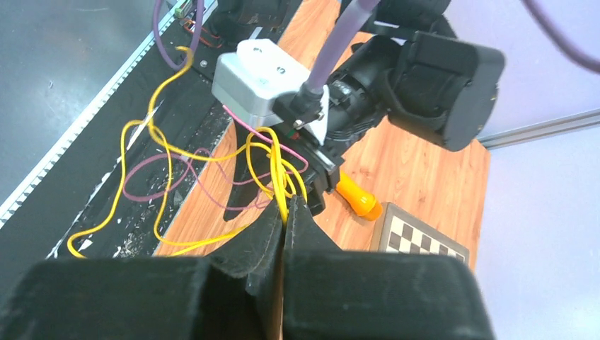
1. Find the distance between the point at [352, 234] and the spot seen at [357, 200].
7.3 centimeters
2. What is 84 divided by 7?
12
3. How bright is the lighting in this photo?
Bright, washed out in places
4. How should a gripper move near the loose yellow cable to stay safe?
Slowly, without snagging or pulling it
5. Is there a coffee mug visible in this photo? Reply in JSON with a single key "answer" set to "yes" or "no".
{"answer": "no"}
